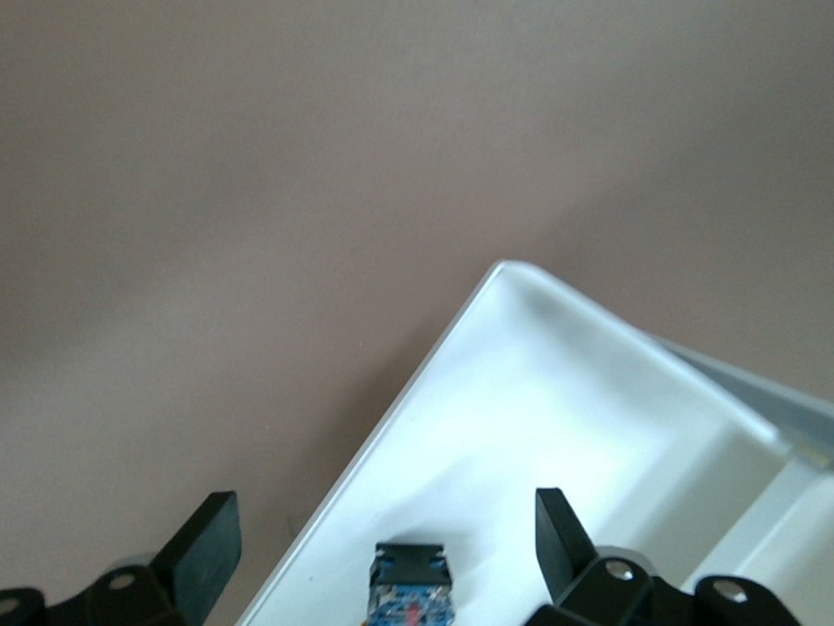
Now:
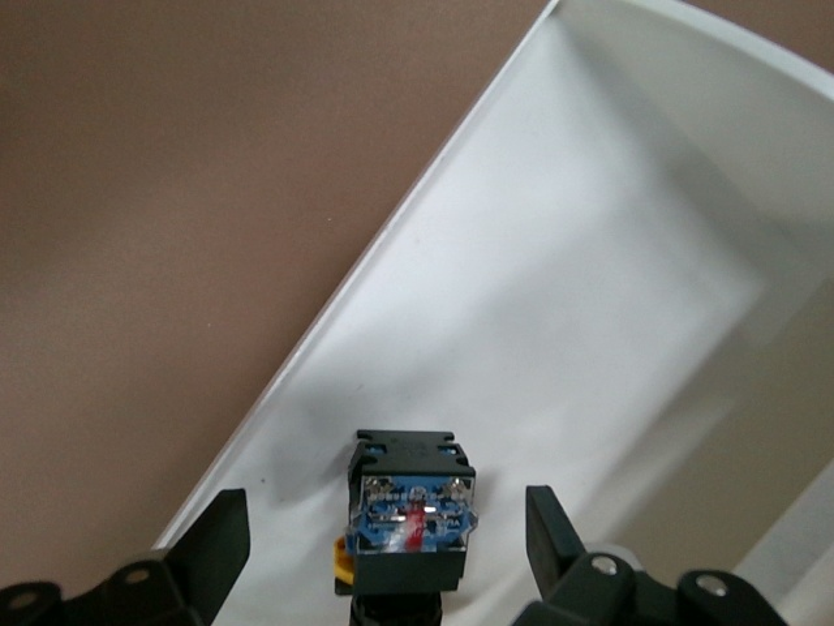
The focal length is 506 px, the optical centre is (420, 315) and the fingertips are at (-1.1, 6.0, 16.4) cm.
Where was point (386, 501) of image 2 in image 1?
[391, 602]
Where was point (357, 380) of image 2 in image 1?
[376, 508]
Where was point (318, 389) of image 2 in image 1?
[349, 515]
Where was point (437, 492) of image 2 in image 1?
[426, 595]
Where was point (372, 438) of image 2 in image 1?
[385, 551]
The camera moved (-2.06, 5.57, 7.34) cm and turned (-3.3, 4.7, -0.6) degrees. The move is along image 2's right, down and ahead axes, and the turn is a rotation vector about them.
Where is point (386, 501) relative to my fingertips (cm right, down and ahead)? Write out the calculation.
In image 1: (391, 602)
Lens distortion: small
Corrected for the turn = (391, 602) rotated by (3.3, -4.7, 0.6) degrees = (348, 566)
Parallax in y = 566 − 501 = 65 px
Pixels from centre = 566 − 315 = 251 px
Depth = (focal length × move down − pixels from centre × move ahead) ÷ parallax = (506 × 5.57 − 251 × 7.34) ÷ 65 = (2818.42 − 1842.34) ÷ 65 = 976.08 ÷ 65 = 15.0 cm
Right of the camera = (x − centre x) × depth ÷ focal length = (386 − 420) × 15.0 ÷ 506 = -1.0 cm
Down from the camera = (y − centre y) × depth ÷ focal length = (501 − 315) × 15.0 ÷ 506 = 5.5 cm
From the fingertips = (right, down, depth) − fingertips = (-1.0, 5.5, 15.0) − (-1.1, 6.0, 16.4) = (0.1, -0.5, -1.4) cm
Would the fingertips close on that exact spot? yes
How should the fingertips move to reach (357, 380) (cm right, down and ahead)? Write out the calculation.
In image 1: (376, 508)
Lens distortion: small
Corrected for the turn = (376, 508) rotated by (3.3, -4.7, 0.6) degrees = (333, 476)
Parallax in y = 476 − 380 = 96 px
Pixels from centre = 476 − 315 = 161 px
Depth = (focal length × move down − pixels from centre × move ahead) ÷ parallax = (506 × 5.57 − 161 × 7.34) ÷ 96 = (2818.42 − 1181.74) ÷ 96 = 1636.68 ÷ 96 = 17.0 cm
Right of the camera = (x − centre x) × depth ÷ focal length = (357 − 420) × 17.0 ÷ 506 = -2.1 cm
Down from the camera = (y − centre y) × depth ÷ focal length = (380 − 315) × 17.0 ÷ 506 = 2.2 cm
From the fingertips = (right, down, depth) − fingertips = (-2.1, 2.2, 17.0) − (-1.1, 6.0, 16.4) = (-1.0, -3.8, 0.6) cm
Would the fingertips close on that exact spot? no
